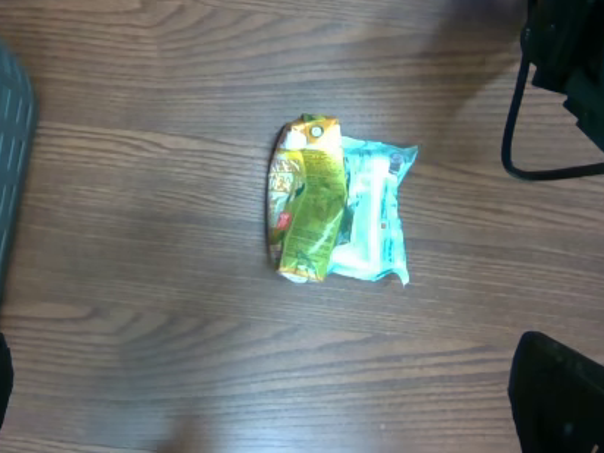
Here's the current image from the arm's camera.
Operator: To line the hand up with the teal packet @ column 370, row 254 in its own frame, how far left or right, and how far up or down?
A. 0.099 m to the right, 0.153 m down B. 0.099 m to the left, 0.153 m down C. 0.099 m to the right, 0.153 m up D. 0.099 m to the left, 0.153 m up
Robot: A.
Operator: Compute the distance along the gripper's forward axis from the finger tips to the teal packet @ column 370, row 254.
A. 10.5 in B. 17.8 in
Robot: A.
